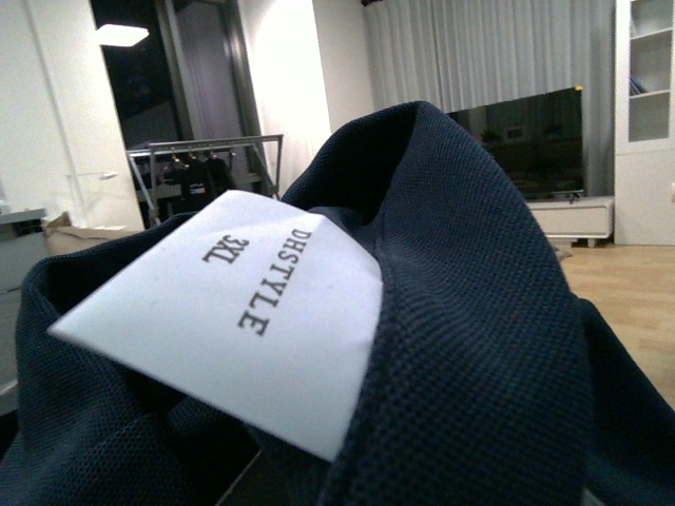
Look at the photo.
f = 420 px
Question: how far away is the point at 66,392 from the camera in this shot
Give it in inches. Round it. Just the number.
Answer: 3

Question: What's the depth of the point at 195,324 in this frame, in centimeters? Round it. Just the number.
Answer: 7

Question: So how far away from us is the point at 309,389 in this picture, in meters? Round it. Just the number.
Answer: 0.06

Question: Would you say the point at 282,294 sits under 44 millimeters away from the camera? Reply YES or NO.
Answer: NO

